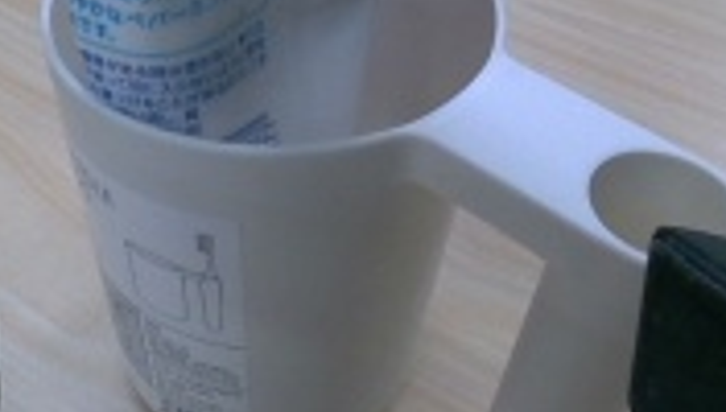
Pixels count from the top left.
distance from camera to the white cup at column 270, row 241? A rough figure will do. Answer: 14 cm
